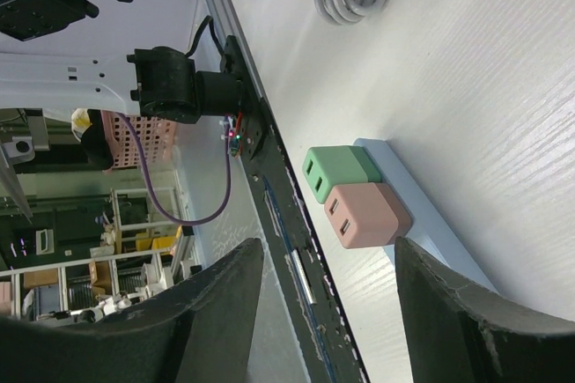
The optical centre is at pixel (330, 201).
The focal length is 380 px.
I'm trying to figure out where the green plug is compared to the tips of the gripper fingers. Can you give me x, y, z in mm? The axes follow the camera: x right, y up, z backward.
(7, 39, -119)
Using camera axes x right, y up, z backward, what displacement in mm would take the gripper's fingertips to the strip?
(69, -8, -97)
